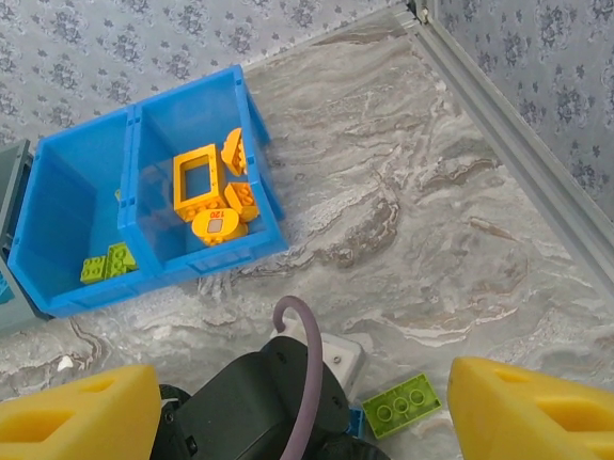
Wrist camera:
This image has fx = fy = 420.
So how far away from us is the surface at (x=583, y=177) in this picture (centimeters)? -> 49.0
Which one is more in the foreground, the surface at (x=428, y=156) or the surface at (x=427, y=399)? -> surface at (x=427, y=399)
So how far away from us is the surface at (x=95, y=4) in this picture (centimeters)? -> 59.5
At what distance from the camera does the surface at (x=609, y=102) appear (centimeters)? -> 40.7
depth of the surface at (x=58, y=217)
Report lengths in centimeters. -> 54.9
